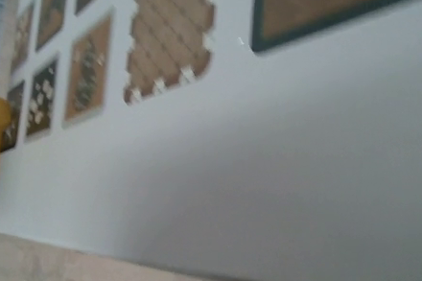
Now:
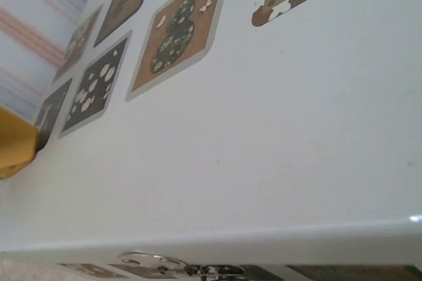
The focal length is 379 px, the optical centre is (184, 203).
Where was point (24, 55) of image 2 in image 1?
out of view
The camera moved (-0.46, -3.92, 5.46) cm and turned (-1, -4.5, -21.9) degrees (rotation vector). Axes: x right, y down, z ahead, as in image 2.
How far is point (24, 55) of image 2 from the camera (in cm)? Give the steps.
Match in image 1: out of view, so can't triangulate
Depth by eye ≈ 65.0 cm
